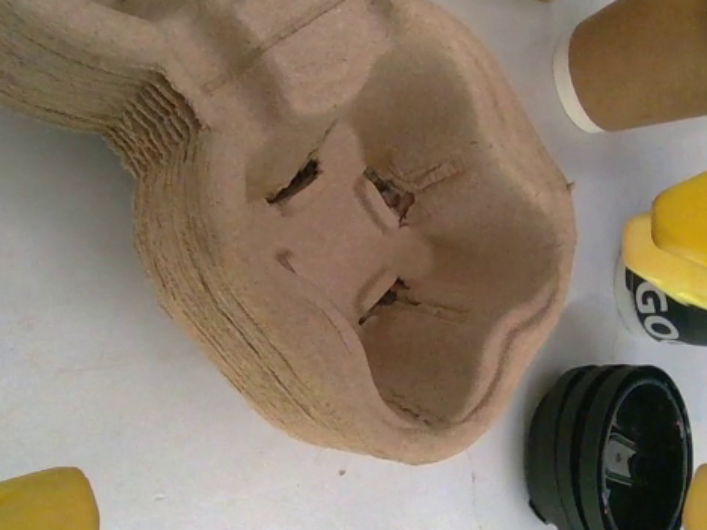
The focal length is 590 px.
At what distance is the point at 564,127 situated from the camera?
1.089ft

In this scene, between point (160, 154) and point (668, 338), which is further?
point (668, 338)

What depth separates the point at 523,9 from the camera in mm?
320

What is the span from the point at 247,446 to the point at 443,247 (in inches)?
3.70

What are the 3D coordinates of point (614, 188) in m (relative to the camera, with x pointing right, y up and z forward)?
(0.160, 0.047, 0.357)

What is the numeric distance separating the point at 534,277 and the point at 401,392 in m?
0.057

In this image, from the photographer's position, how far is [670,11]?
0.270m

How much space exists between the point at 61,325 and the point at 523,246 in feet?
0.464

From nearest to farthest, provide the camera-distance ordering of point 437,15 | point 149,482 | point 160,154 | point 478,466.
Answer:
point 160,154
point 437,15
point 149,482
point 478,466

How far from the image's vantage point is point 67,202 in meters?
0.175

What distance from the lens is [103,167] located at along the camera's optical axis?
183 millimetres

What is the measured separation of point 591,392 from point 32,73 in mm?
242

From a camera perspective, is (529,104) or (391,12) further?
(529,104)

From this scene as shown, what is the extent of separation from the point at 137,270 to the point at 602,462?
197 mm

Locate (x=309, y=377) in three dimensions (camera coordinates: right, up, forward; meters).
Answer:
(-0.009, -0.025, 0.130)

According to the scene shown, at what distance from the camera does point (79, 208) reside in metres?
0.177

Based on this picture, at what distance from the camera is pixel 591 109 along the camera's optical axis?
0.323 m

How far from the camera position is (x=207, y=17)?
0.118 metres

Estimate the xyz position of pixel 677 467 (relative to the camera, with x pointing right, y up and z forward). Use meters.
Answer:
(0.162, -0.101, 0.285)

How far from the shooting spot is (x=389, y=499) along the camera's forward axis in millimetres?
231

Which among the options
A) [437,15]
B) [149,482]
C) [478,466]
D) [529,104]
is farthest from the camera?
[529,104]

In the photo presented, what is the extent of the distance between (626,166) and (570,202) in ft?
0.713

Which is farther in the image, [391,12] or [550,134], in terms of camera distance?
[550,134]
